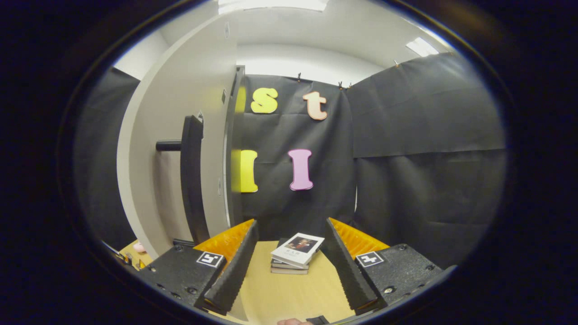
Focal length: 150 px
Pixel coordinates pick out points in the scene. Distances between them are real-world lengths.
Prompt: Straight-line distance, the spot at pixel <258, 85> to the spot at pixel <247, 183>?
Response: roughly 81.3 centimeters

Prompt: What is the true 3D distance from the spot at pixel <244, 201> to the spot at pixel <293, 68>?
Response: ~122.6 centimeters

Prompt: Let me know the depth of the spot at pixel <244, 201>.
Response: Maybe 89.5 centimeters.

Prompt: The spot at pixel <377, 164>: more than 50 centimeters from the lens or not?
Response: yes

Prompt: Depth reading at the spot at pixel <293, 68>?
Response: I'd say 95.1 centimeters.

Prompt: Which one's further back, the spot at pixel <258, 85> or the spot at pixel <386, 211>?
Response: The more distant is the spot at pixel <258, 85>.

